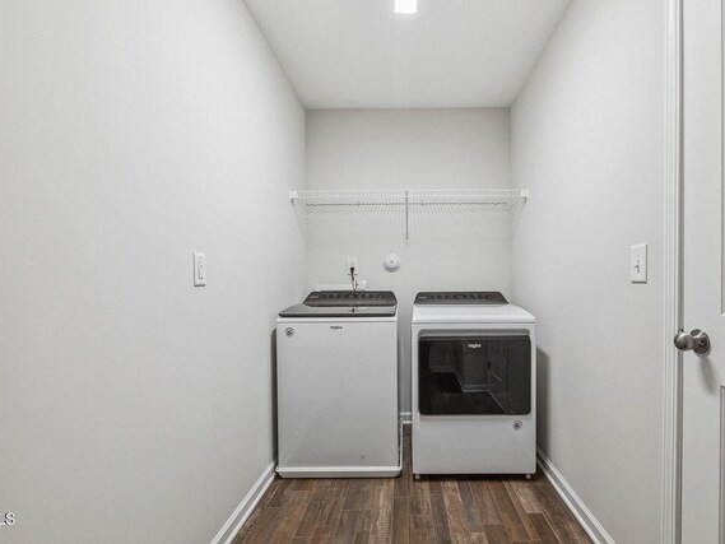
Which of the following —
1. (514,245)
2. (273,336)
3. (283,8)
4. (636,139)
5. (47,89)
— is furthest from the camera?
(514,245)

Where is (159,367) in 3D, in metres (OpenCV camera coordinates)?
(-0.57, 0.27, 1.15)

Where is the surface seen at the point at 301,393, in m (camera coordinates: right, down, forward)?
(-0.31, 0.62, 2.07)

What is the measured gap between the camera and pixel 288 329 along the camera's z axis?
207 centimetres

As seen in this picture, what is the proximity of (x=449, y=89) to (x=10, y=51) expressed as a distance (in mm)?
2272

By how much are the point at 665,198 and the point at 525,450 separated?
1.42 metres

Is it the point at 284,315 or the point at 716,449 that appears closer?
the point at 716,449

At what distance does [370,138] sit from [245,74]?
3.91 feet

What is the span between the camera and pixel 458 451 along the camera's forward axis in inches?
78.5

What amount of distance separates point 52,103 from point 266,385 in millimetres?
1543

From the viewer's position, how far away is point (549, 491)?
188 centimetres

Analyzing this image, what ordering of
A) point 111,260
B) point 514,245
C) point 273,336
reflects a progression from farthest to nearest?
point 514,245
point 273,336
point 111,260

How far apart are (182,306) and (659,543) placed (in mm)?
1585

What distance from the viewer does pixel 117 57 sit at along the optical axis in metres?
0.99

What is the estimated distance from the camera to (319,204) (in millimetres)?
2836

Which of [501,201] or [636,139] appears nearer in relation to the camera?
[636,139]

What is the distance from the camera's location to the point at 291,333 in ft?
6.79

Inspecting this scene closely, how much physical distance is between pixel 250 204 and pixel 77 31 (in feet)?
3.27

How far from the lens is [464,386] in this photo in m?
1.97

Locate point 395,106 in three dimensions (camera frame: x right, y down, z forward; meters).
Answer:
(0.24, -1.16, 2.79)

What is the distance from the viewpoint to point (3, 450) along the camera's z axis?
2.35ft

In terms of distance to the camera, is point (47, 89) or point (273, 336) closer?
point (47, 89)

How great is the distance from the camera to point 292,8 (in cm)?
179
